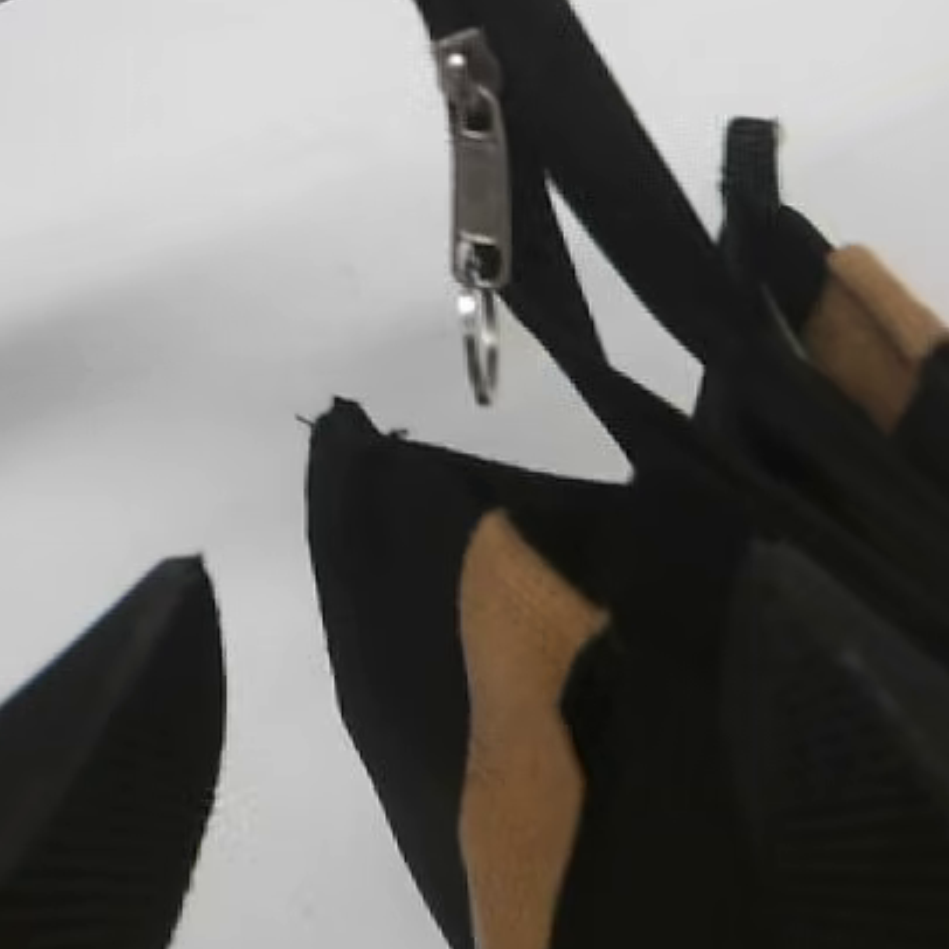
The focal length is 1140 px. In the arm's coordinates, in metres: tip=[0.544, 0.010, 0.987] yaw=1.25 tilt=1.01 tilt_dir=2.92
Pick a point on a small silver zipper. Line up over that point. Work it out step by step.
Small silver zipper: at (468, 66)
Spot straight below the gripper: (540, 821)
Error right in the picture ≈ 0.002 m
Error up in the picture ≈ 0.072 m
Picture right, in the arm's axes = (cos(yaw), sin(yaw)) = (cos(1.25), sin(1.25)) = (0.315, 0.949)
Picture up, in the arm's axes = (-sin(yaw), cos(yaw)) = (-0.949, 0.315)
Move = error right × picture right + error up × picture up = 0.002 × (0.315, 0.949) + 0.072 × (-0.949, 0.315) = (-0.068, 0.025) m
New position = tip + move = (0.544, 0.010) + (-0.068, 0.025) = (0.476, 0.035) m
Length of the move = √((-0.068)² + 0.025²) = 0.072 m
Lined up before moving (within 0.02 m)? 0.072 ≥ 0.02, so no
